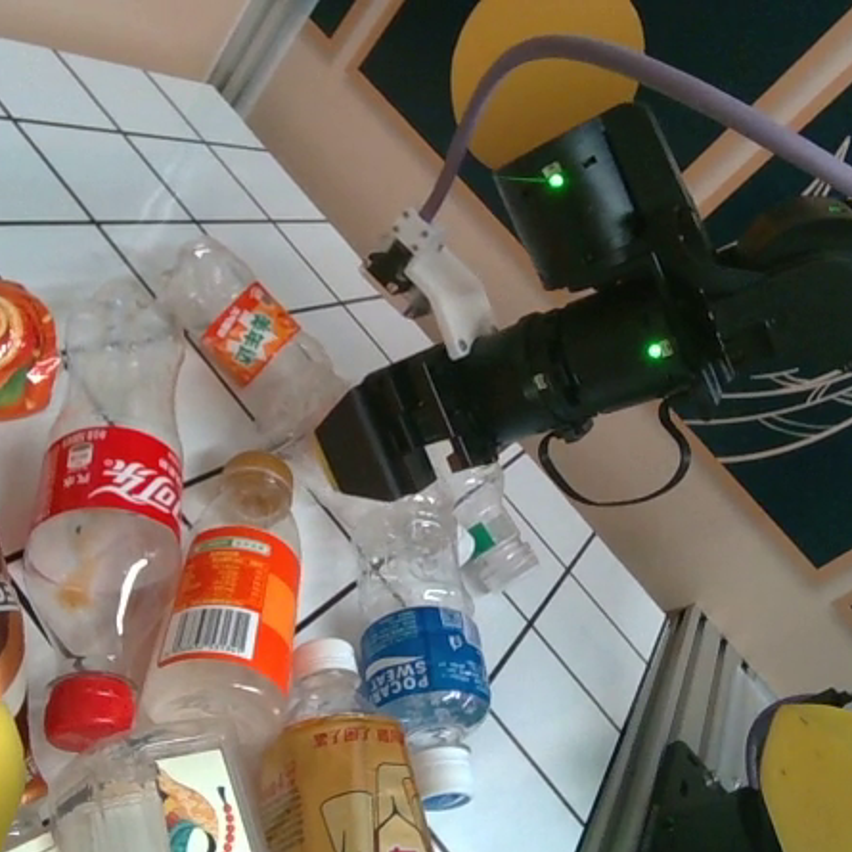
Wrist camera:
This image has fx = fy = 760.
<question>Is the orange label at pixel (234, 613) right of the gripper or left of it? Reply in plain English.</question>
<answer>From the hand's current position, the orange label at pixel (234, 613) is to the left.</answer>
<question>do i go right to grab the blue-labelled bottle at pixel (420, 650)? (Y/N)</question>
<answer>Y</answer>
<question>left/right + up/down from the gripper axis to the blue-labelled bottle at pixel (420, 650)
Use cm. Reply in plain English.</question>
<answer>The alignment correction needed for the blue-labelled bottle at pixel (420, 650) in the gripper's frame is 1.6 cm right and 17.4 cm down.</answer>
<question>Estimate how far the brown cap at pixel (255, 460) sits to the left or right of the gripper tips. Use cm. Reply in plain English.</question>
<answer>Laterally, the brown cap at pixel (255, 460) lies away from the gripper tips by 7.0 cm left.</answer>
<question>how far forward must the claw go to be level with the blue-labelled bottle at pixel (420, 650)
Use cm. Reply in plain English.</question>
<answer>The along-axis distance from the fingertips to the blue-labelled bottle at pixel (420, 650) works out to 22.3 cm.</answer>
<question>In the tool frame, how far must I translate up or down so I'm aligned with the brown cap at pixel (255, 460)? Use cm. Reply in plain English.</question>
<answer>In the end effector's frame, the vertical correction needed to align with the brown cap at pixel (255, 460) is 10.5 cm down.</answer>
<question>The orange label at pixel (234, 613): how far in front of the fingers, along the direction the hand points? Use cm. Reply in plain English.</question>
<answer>Only counting the approach direction, the orange label at pixel (234, 613) is forward of the fingertip plane by 17.9 cm.</answer>
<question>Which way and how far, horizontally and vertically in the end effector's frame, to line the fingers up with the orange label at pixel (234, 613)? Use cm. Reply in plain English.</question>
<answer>The in-plane displacement from the gripper axis to the orange label at pixel (234, 613) amounts to 6.2 cm left and 11.9 cm down.</answer>
